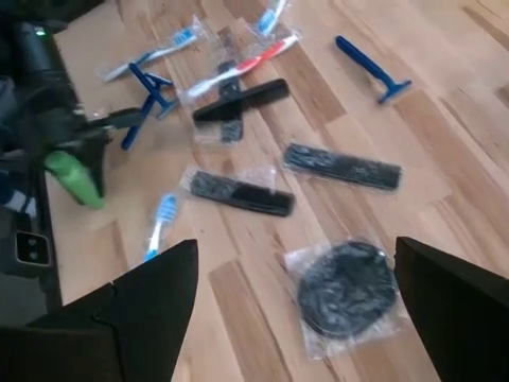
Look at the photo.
1. Provide the 3D position vector of the green bottle in the camera's frame, axes x right, y down, z forward, in inches.
(-9.0, -1.1, 14.9)
